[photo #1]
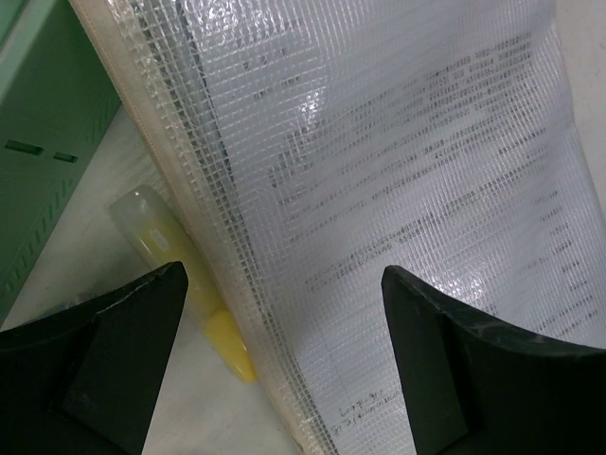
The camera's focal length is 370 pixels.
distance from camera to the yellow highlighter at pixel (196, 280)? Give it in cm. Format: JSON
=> {"value_cm": 18.7}
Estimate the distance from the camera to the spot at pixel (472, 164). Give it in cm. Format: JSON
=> {"value_cm": 20.6}
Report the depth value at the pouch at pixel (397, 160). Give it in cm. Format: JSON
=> {"value_cm": 18.7}
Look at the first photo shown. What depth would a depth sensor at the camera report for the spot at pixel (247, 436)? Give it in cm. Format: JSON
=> {"value_cm": 21.5}
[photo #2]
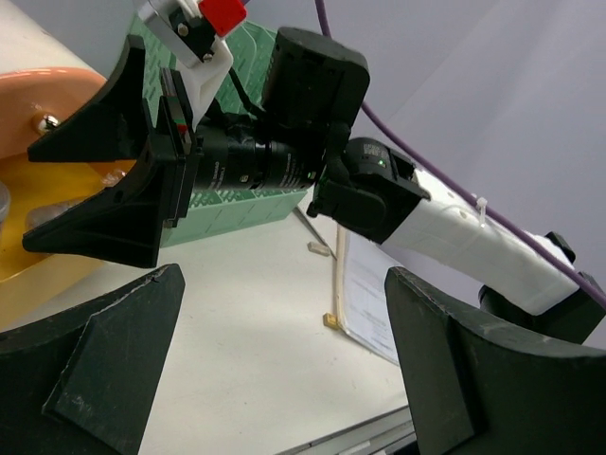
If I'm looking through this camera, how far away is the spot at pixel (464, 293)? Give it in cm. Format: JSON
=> {"value_cm": 89.4}
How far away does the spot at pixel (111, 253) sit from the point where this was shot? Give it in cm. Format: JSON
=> {"value_cm": 24.9}
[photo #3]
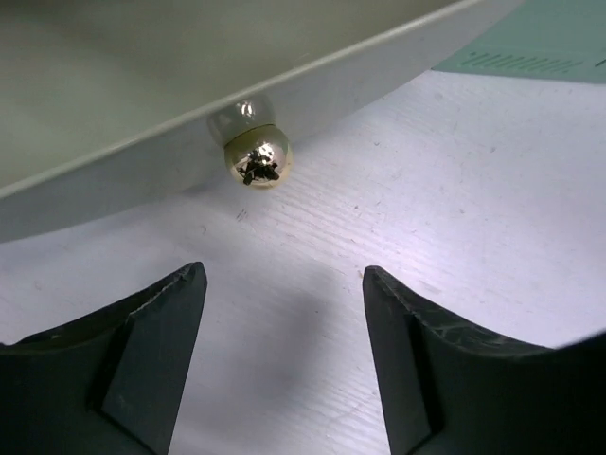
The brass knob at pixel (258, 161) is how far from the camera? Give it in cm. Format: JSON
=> {"value_cm": 11.8}
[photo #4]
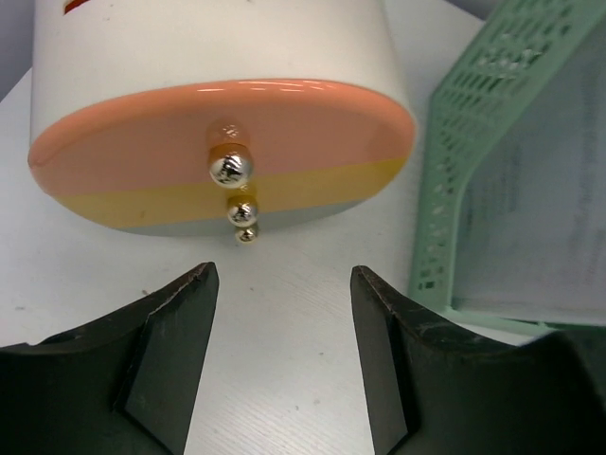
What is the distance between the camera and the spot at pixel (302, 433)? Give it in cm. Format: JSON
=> {"value_cm": 35.2}
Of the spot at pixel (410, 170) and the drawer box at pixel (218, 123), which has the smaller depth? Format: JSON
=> {"value": "drawer box at pixel (218, 123)"}
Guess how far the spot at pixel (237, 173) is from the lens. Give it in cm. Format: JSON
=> {"value_cm": 17.9}
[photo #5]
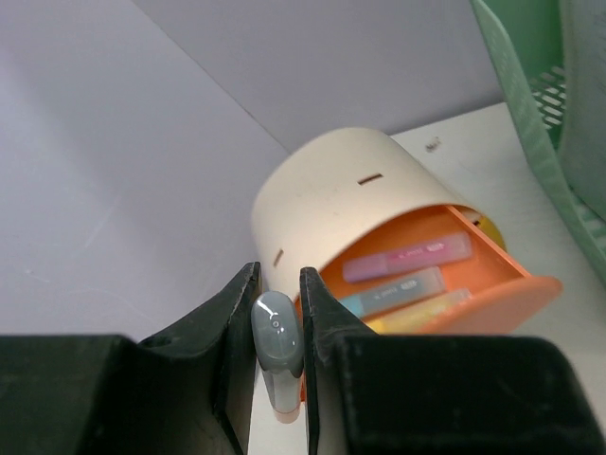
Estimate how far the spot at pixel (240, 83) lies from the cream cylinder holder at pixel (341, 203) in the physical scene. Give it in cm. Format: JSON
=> {"value_cm": 43.2}
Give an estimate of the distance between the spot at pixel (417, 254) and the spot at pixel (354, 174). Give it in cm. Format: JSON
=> {"value_cm": 9.2}
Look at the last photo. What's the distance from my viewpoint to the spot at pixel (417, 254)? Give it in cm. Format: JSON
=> {"value_cm": 32.0}
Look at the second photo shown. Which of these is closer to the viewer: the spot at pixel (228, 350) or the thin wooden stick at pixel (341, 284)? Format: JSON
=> {"value": "spot at pixel (228, 350)"}
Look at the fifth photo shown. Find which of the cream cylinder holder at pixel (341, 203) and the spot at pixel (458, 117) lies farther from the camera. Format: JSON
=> {"value": "spot at pixel (458, 117)"}
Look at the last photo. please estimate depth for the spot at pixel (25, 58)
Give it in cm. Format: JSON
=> {"value_cm": 44.2}
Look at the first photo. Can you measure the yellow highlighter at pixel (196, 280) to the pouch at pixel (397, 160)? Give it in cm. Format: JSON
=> {"value_cm": 11.7}
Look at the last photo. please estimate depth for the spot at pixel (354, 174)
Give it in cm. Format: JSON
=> {"value_cm": 34.8}
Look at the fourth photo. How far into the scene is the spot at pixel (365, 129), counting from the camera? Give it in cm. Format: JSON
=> {"value_cm": 18.3}
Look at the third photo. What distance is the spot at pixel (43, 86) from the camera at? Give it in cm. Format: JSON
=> {"value_cm": 17.3}
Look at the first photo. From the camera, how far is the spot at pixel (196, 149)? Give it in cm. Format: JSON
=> {"value_cm": 12.6}
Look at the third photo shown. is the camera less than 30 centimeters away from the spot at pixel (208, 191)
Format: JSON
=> {"value": true}
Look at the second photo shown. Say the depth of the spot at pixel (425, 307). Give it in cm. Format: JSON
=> {"value_cm": 10.2}
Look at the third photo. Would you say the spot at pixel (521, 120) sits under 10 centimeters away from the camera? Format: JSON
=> {"value": false}
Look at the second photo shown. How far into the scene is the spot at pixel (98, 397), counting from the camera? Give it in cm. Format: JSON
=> {"value_cm": 9.0}
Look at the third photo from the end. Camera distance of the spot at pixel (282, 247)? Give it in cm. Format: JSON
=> {"value_cm": 18.3}
